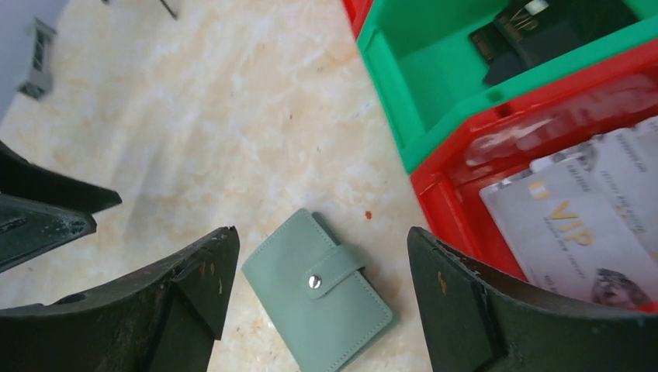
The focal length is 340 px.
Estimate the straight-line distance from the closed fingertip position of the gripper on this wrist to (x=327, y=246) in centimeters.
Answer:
9.6

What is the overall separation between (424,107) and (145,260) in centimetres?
29.9

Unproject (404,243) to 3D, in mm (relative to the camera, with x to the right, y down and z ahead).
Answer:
(54, 40, 240)

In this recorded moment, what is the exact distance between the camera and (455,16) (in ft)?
0.829

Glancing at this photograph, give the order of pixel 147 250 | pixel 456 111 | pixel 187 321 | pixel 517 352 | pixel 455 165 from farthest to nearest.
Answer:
pixel 147 250 → pixel 455 165 → pixel 456 111 → pixel 187 321 → pixel 517 352

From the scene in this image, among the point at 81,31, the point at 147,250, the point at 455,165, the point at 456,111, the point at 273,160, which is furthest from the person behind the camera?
the point at 81,31

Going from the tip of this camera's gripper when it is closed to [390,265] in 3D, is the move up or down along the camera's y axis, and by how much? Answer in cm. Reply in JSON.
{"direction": "down", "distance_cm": 3.5}

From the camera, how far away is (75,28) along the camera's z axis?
0.535m

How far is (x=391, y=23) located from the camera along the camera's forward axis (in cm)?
24.4

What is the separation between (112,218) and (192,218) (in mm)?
119

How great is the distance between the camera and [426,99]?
0.259 metres

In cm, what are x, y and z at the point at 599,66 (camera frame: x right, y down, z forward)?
(12.2, -5.5, 14.9)

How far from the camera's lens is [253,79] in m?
0.345

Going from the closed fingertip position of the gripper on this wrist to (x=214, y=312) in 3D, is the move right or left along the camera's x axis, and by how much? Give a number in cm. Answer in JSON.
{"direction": "left", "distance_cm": 3.7}

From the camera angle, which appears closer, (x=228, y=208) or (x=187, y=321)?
(x=187, y=321)

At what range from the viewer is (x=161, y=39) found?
0.432 meters

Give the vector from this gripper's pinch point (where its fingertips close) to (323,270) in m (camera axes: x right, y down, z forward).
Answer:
(0.000, 0.037, 0.086)

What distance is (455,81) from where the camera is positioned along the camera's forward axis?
0.256 meters

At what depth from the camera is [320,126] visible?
296 millimetres

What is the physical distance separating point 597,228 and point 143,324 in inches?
8.84

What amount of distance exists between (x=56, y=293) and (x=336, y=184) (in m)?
0.348

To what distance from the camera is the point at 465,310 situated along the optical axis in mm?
87

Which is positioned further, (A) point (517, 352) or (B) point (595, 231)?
(B) point (595, 231)

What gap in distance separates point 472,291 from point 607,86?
137 millimetres

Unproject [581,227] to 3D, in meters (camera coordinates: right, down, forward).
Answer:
(0.145, 0.023, 0.191)

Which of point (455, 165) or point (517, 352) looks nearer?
point (517, 352)

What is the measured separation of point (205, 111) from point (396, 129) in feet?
0.740
